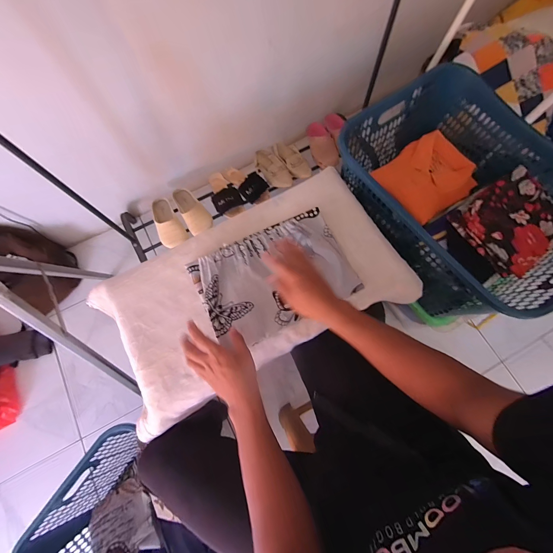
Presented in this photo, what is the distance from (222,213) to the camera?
1.144 metres

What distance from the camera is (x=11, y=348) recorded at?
113.9 cm

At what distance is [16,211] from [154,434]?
1017 mm

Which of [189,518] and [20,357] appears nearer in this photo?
[189,518]

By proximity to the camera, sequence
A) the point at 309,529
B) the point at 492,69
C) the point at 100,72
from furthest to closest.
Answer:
the point at 492,69
the point at 100,72
the point at 309,529

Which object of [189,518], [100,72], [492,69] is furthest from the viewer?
[492,69]

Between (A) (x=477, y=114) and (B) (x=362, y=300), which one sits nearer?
(B) (x=362, y=300)

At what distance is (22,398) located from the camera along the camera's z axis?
1.123 m

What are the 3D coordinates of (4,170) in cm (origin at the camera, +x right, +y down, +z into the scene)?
(-92.1, -35.8, 95.7)

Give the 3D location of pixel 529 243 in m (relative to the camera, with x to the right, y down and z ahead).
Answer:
(0.612, -0.080, 0.687)

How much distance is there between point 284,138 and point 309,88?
0.823 feet

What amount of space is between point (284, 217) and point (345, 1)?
28.72 inches

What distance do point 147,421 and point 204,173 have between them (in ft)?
3.541

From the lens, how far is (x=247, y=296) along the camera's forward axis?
59.5cm

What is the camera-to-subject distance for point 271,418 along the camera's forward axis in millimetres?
1048

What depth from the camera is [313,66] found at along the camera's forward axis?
1.042 meters

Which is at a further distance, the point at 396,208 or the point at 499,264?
the point at 499,264

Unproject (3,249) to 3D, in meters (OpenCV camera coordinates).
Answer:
(-1.029, -0.103, 1.066)

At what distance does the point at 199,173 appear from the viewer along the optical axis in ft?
4.282

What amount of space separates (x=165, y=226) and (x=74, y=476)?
32.73 inches

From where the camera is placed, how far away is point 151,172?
3.692 ft

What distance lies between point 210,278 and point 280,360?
629 mm

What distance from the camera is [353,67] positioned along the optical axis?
3.307 ft
